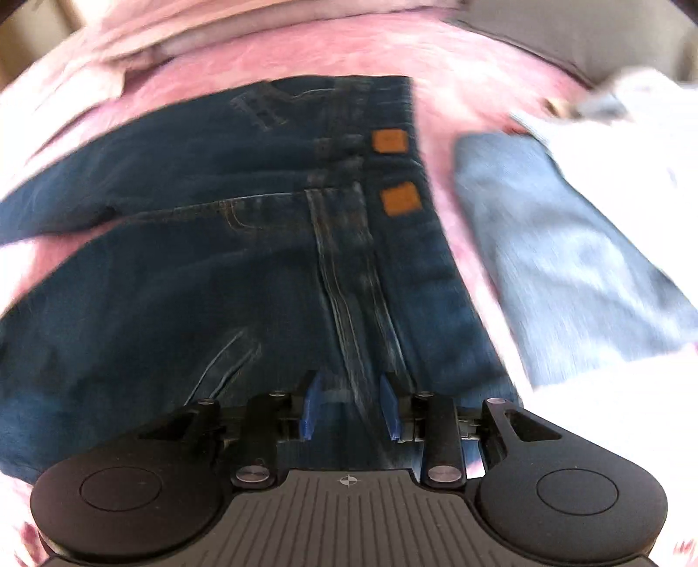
Q: Which one is closer to the lens, the point at x=487, y=107 or the point at x=312, y=347, in this image?
A: The point at x=312, y=347
Q: Determine the distance from the point at x=125, y=315 to the point at x=218, y=486.
A: 172 millimetres
Q: I'm wondering how far the point at x=487, y=107 is from the point at x=599, y=356.
A: 244 millimetres
Q: Camera distance of the point at x=599, y=356?
A: 138 millimetres
Q: Checking: how far is the point at x=268, y=450 from my camera right now?
A: 67 millimetres
Q: Work out how far the point at x=125, y=315 is from the camera's viewpoint.
A: 174 millimetres
Q: What's the depth of the point at x=218, y=486 in this frame?
A: 52 millimetres
Q: Estimate how far from the lens the point at x=170, y=354 is.
A: 167 millimetres
